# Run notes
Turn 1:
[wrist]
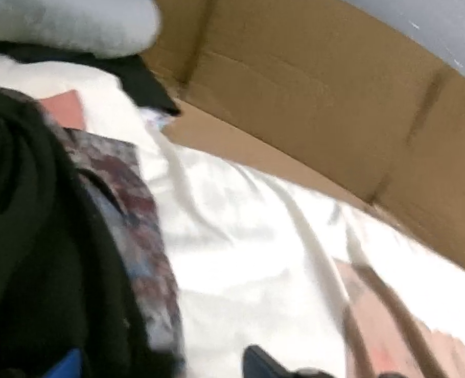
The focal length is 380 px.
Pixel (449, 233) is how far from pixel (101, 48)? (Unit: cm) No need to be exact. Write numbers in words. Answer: forty-eight centimetres
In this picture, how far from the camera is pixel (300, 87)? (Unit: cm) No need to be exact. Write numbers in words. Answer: forty-seven centimetres
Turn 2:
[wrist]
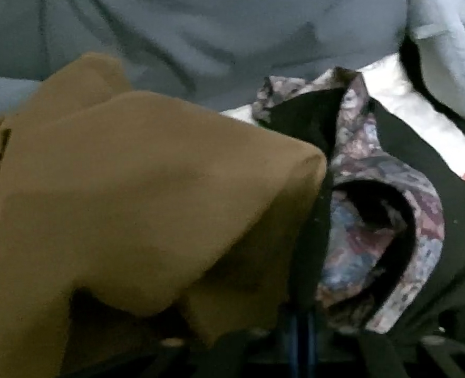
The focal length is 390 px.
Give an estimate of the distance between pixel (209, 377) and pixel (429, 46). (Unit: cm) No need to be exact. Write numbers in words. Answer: fifty-four centimetres
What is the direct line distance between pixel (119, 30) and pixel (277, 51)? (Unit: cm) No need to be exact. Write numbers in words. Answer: nineteen centimetres
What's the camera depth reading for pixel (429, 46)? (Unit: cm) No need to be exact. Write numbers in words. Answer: forty-seven centimetres
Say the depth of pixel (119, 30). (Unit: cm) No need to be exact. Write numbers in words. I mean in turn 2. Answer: thirty-four centimetres
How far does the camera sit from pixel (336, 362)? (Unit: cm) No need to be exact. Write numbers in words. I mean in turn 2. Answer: nine centimetres
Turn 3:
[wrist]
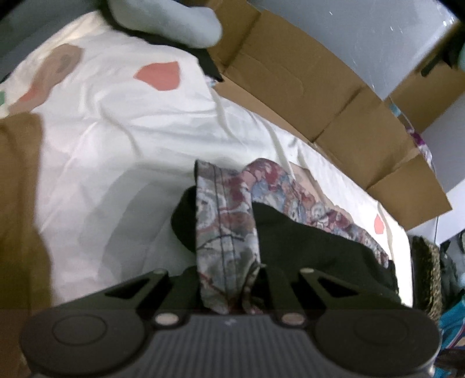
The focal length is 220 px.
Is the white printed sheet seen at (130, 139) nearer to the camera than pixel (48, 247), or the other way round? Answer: pixel (48, 247)
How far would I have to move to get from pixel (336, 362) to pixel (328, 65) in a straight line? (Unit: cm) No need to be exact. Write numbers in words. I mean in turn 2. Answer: forty-seven centimetres
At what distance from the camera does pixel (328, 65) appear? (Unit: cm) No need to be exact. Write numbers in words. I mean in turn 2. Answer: fifty centimetres
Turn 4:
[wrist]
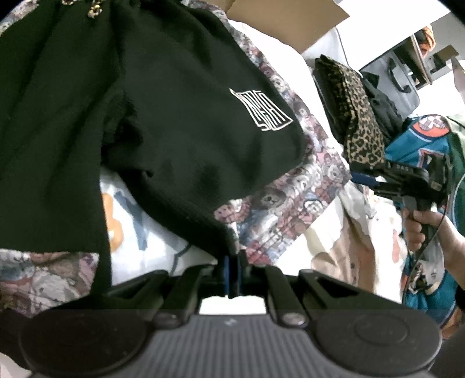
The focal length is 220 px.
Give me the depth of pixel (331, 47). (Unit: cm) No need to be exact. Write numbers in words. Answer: forty-five centimetres
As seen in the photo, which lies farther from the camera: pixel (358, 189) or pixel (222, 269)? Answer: pixel (358, 189)
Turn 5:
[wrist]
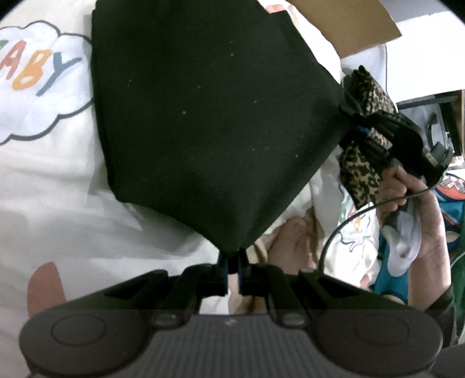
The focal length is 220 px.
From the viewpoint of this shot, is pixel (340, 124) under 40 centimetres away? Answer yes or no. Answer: yes
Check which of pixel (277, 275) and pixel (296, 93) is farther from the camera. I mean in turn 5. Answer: pixel (296, 93)
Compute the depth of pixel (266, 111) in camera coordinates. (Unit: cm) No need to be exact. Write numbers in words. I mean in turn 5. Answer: twenty-one centimetres
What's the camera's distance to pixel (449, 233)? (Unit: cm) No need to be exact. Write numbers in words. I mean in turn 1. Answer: forty-five centimetres
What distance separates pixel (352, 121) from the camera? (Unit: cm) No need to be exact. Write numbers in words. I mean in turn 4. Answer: thirty-five centimetres
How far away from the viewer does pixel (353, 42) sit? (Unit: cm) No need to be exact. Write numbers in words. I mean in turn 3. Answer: thirty-one centimetres
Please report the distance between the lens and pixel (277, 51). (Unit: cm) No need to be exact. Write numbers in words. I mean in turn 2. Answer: forty-five centimetres
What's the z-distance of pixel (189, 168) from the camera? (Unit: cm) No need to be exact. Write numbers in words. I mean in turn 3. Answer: twenty-four centimetres
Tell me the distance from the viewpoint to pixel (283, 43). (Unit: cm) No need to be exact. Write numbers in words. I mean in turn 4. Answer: forty-one centimetres
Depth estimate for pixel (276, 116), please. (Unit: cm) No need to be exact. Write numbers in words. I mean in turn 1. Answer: fifty centimetres
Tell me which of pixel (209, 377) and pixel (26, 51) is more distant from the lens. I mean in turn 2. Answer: pixel (26, 51)
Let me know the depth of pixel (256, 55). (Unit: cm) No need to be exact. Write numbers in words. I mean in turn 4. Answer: thirty centimetres
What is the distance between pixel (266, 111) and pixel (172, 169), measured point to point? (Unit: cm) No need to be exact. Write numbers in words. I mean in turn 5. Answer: twelve centimetres
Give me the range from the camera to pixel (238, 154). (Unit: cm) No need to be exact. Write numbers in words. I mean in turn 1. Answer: forty-nine centimetres
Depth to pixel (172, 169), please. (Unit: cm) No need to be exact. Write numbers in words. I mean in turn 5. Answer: sixteen centimetres
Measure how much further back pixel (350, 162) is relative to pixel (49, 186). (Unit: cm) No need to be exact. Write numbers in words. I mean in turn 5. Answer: nineteen centimetres
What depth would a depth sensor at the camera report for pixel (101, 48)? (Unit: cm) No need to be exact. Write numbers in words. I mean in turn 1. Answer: thirty-six centimetres
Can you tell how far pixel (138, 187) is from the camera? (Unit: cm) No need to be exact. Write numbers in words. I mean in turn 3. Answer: twenty-two centimetres
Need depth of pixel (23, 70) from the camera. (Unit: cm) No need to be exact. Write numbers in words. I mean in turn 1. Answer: thirty-one centimetres
